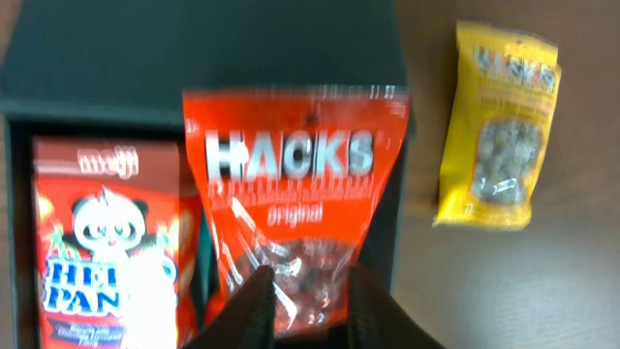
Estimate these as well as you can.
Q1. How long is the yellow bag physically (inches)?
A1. approx. 6.8 inches

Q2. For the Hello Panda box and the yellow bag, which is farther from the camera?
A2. the yellow bag

